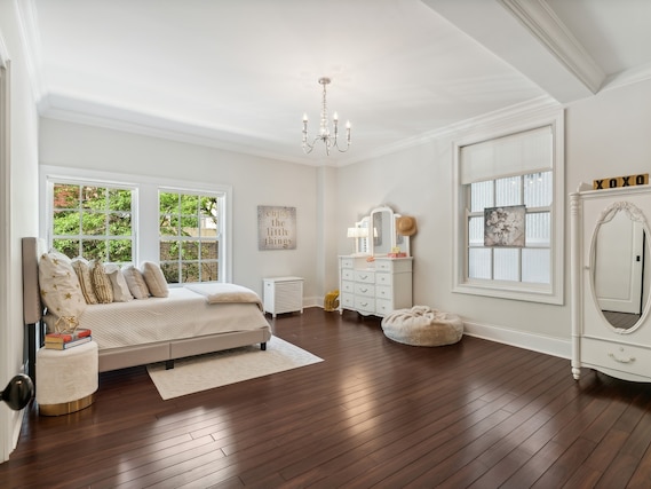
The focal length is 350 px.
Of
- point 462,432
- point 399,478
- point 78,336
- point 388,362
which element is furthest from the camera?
point 388,362

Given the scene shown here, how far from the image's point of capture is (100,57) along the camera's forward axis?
3106 mm

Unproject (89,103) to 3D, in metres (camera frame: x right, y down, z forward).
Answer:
(-2.71, -1.62, 4.08)

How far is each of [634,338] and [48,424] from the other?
4418 mm

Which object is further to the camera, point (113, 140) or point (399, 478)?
point (113, 140)

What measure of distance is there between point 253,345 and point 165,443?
77.6 inches

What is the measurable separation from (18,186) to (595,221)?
4524mm

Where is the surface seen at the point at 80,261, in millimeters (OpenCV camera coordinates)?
(-2280, 160, 3305)

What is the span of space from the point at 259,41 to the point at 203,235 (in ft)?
11.2

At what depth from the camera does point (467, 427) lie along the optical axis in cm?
230

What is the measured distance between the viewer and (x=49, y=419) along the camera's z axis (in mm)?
2457

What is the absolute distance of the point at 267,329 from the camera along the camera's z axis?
3948mm

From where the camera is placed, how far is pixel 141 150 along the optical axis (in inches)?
193

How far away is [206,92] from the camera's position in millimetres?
3775

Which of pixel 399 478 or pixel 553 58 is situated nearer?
pixel 399 478

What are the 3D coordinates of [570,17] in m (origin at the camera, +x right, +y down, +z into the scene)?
(1.76, -1.63, 2.51)

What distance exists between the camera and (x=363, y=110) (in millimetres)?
4217

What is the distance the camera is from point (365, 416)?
2.47 meters

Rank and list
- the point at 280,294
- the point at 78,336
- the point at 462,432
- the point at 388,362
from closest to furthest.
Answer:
the point at 462,432, the point at 78,336, the point at 388,362, the point at 280,294

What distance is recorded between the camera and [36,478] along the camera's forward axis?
1851 millimetres

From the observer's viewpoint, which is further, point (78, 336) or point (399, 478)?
point (78, 336)

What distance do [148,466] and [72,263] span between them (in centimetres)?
214

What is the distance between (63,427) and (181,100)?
3299mm
